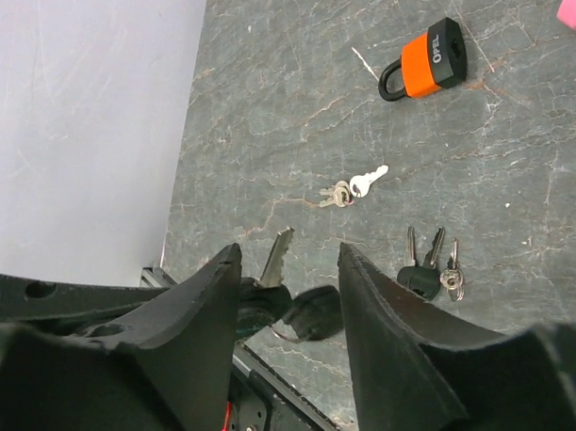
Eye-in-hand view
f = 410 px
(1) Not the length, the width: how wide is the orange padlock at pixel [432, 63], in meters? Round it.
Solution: ~0.04 m
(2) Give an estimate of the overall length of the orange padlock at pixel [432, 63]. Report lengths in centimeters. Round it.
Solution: ~7 cm
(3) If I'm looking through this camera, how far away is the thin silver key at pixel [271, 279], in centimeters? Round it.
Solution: ~17 cm
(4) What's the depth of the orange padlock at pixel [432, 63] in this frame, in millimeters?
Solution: ~287 mm
